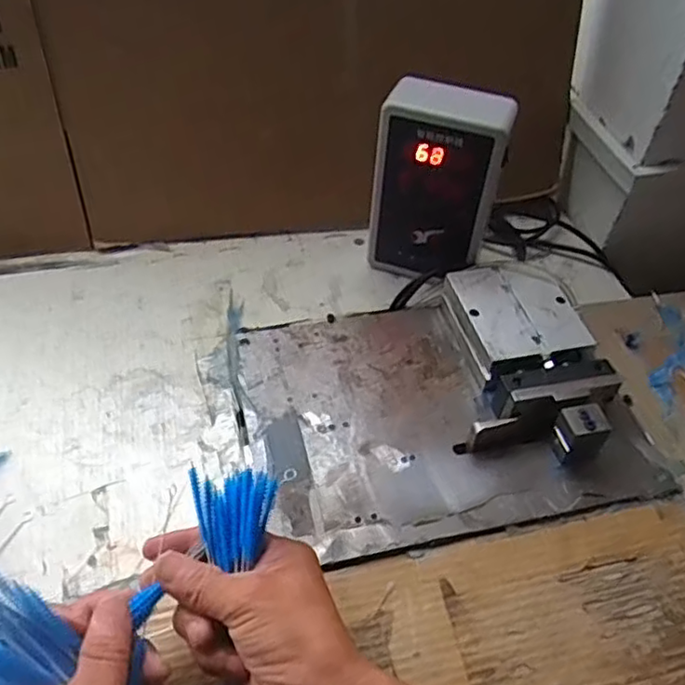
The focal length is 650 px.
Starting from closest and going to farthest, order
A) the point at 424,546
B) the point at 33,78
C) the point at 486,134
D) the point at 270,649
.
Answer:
the point at 270,649 → the point at 424,546 → the point at 486,134 → the point at 33,78

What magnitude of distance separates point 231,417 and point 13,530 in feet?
0.576

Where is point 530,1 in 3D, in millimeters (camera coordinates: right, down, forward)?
(188, -342, 653)

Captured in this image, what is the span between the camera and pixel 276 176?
68.2 centimetres

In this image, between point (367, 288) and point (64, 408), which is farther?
point (367, 288)

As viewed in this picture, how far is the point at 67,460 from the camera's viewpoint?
0.502m

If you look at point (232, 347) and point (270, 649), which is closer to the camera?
point (270, 649)

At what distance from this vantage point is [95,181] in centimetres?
64.4

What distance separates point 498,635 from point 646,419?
0.238m

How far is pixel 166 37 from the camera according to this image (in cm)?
61.1

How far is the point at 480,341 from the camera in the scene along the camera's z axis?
54.9 centimetres

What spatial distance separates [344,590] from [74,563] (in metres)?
0.186

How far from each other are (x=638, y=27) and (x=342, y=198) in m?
0.317

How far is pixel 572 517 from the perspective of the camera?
48.2 centimetres

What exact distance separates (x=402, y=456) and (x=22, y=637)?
282mm

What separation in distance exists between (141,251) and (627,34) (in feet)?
1.698

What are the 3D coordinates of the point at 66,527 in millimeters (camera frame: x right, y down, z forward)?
(-197, 132, 465)

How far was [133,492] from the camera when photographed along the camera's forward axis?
0.488 m

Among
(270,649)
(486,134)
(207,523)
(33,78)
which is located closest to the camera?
(270,649)

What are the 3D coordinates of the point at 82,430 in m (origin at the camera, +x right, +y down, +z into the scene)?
(-0.209, 0.071, 0.523)

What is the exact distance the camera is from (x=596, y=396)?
52.4cm

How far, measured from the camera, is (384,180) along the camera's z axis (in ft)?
1.949

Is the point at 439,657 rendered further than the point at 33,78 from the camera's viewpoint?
No
